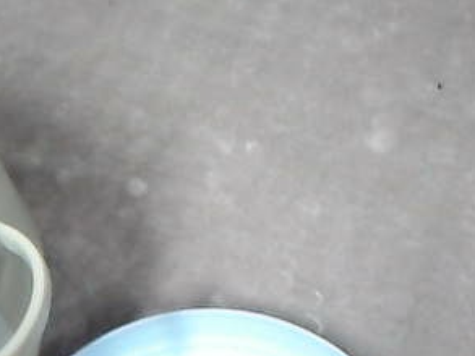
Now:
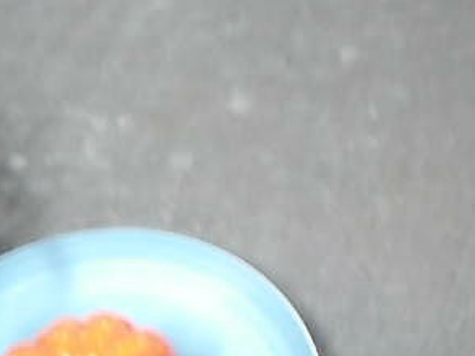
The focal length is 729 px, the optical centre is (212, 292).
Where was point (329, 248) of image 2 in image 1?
[458, 347]
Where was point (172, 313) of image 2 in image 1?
out of view
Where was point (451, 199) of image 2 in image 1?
out of view
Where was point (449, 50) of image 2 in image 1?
out of view
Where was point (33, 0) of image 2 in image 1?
out of view
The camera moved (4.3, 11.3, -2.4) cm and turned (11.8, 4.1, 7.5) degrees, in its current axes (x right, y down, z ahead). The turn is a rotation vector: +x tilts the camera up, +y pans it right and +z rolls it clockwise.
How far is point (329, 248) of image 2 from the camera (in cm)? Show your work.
Match in image 1: (458, 347)
Lens distortion: small
With the camera's turn undone = (458, 347) rotated by (-11.8, -4.1, -7.5) degrees = (423, 469)
Shift in y = 469 − 248 = 221 px
Pixels from centre = 469 − 292 = 177 px
Depth = (focal length × move down − pixels from centre × move ahead) / shift = (729 × 11.3 − 177 × (-2.4)) / 221 = (8237.7 − (-424.8)) / 221 = 8662.5 / 221 = 39.2 cm
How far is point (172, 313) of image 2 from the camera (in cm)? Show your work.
Match in image 1: out of view, so can't triangulate
Depth ≈ 36.6 cm
